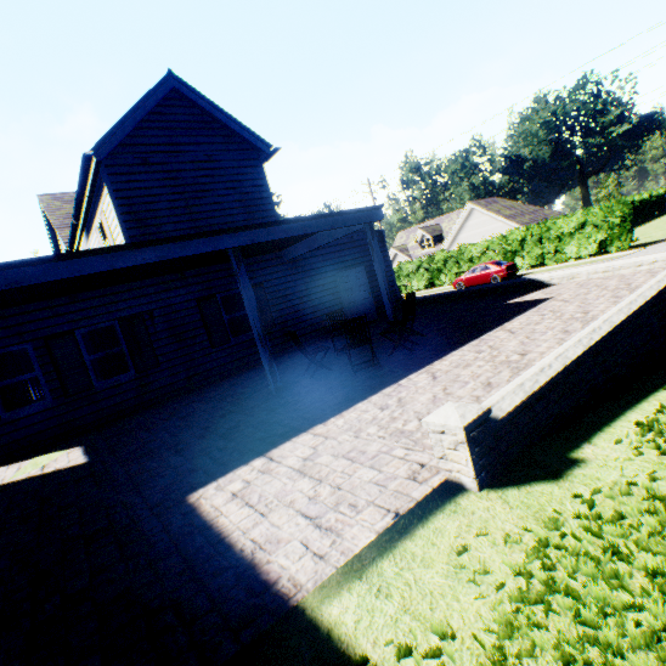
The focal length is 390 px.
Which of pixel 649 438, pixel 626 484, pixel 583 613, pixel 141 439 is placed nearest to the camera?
pixel 583 613

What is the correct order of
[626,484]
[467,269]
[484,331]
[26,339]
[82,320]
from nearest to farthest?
[626,484], [484,331], [26,339], [82,320], [467,269]

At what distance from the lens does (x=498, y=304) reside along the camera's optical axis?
1128 cm

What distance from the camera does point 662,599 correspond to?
2.06 meters

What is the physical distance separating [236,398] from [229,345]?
407 cm

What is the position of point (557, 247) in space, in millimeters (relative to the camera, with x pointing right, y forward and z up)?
(16560, 28915, 6344)

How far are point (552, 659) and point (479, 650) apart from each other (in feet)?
1.11

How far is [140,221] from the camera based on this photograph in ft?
36.9

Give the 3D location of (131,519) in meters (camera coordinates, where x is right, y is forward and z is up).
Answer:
(-2.25, 4.33, -2.08)

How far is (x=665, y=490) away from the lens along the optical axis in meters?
2.90

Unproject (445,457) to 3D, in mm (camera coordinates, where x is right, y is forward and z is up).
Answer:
(1030, 3583, -1137)

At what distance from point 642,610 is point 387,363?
607 centimetres

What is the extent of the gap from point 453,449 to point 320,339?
36.7 feet

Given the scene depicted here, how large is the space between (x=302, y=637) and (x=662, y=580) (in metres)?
2.05

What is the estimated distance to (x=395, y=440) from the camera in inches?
176

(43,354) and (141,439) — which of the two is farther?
(43,354)

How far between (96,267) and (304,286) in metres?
8.77

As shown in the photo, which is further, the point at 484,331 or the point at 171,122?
the point at 171,122

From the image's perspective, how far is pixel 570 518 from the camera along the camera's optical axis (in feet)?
9.43

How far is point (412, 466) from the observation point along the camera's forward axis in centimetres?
380

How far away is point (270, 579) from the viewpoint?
281 cm

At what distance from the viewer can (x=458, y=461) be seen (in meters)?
3.47

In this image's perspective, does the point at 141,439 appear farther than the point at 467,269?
No
